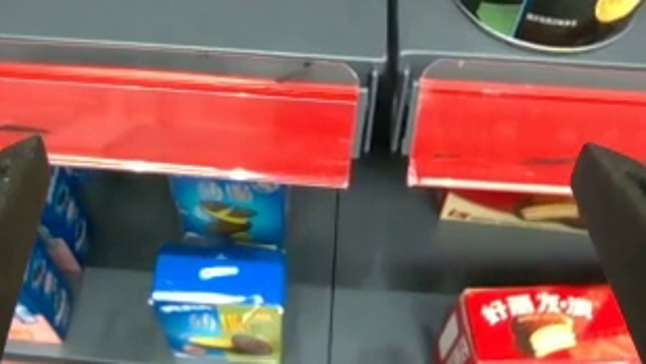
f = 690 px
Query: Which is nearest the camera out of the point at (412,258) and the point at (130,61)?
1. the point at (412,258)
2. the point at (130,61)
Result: 2
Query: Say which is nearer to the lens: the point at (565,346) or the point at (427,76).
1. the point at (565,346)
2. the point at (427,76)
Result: 2
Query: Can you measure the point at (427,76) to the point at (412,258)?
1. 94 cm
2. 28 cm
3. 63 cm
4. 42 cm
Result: 4
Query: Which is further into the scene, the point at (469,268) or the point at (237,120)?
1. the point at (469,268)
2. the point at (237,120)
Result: 1
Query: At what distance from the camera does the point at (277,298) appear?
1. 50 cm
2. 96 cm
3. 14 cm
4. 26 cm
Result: 1
